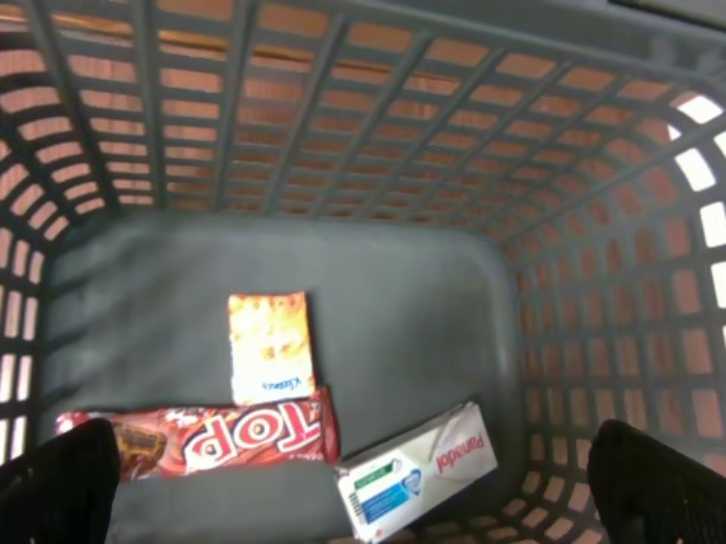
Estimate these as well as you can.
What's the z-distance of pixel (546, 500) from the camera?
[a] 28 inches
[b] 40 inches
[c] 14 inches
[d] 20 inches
c
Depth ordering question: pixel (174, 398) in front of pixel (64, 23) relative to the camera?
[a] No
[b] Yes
a
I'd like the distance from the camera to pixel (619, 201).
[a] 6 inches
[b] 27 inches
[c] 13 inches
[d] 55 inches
c
